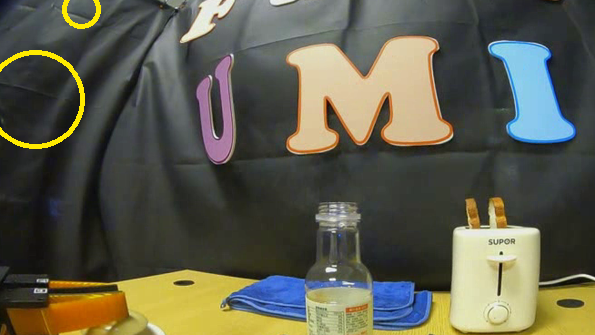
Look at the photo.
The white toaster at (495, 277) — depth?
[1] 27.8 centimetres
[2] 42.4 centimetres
1
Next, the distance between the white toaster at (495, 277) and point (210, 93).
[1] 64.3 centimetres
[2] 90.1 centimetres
2
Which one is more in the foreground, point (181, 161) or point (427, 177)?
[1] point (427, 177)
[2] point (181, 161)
1
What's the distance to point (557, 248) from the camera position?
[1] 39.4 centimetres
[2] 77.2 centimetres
1
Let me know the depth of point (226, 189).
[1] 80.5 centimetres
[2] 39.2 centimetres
1
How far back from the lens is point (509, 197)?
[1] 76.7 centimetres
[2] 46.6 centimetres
2
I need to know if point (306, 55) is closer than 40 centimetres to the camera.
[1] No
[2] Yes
1
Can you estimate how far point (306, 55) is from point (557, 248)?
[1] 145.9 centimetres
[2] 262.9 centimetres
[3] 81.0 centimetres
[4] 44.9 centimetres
3
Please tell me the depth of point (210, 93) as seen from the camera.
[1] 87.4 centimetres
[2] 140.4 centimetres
1
